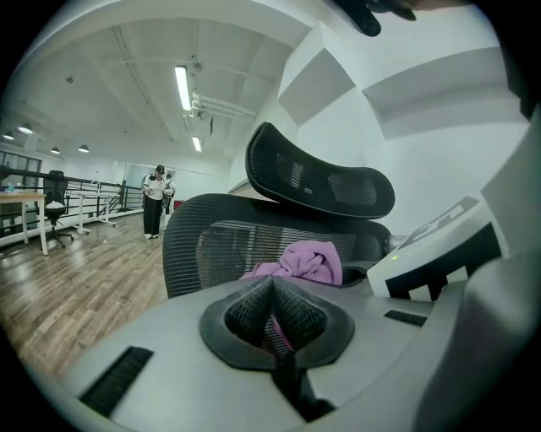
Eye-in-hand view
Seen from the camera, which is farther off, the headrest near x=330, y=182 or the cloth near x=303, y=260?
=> headrest
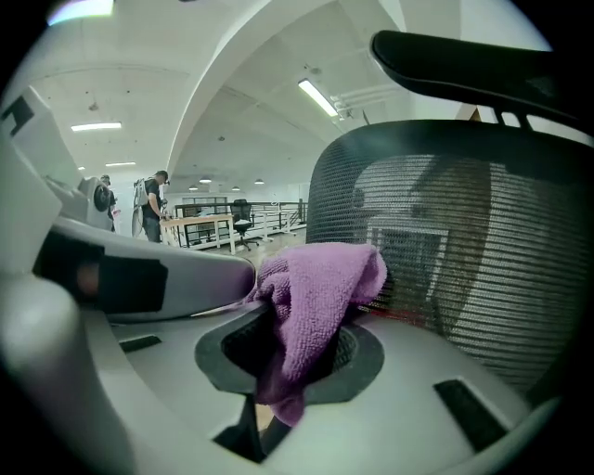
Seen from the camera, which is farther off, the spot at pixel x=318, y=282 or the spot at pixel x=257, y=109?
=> spot at pixel x=257, y=109
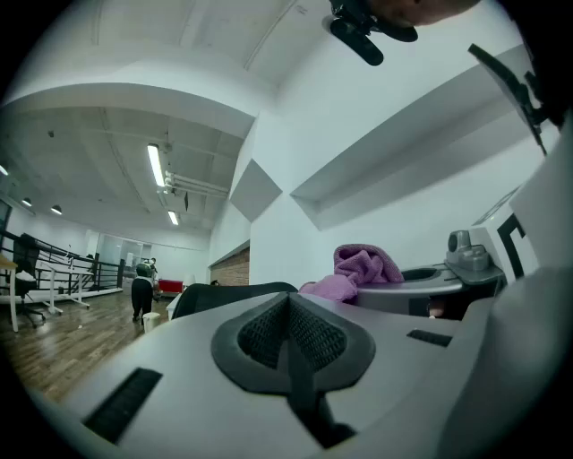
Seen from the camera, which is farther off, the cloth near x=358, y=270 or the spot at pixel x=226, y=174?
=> spot at pixel x=226, y=174
